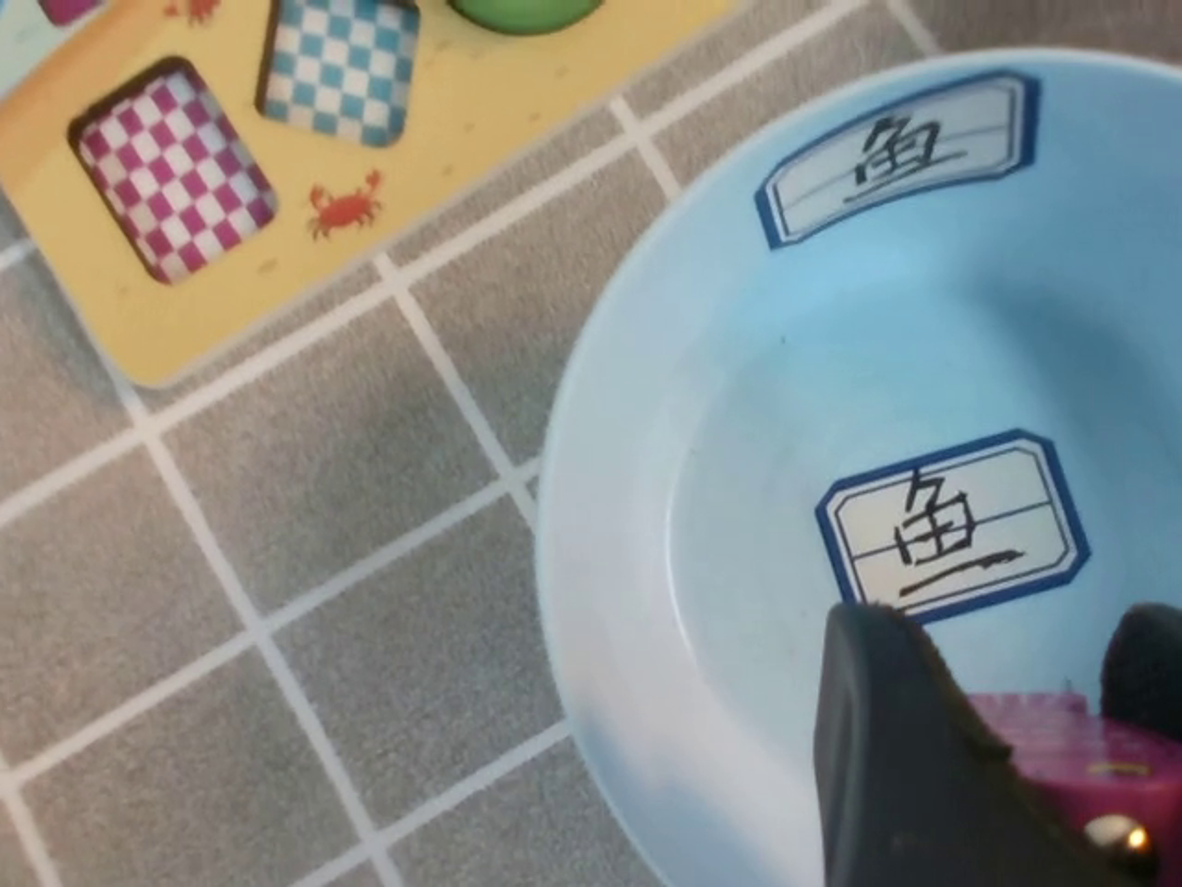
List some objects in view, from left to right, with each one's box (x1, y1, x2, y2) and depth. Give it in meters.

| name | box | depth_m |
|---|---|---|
| yellow puzzle board | [0, 0, 741, 388] | 0.187 |
| light blue plate | [537, 50, 1182, 887] | 0.178 |

